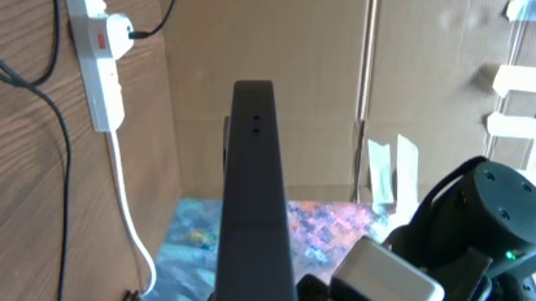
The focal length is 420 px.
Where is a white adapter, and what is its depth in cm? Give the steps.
Position in the image: (100, 29)
Edge pixels: (77, 50), (132, 39)
Span in the image = sqrt((132 - 77)^2 + (50 - 39)^2) = 56 px
Actual span: about 6.7 cm
Depth = focal length * actual span / span in the image = 420 * 6.7 / 56 = 50.2 cm
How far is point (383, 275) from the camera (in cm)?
17.7
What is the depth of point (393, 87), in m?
0.945
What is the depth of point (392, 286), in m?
0.175
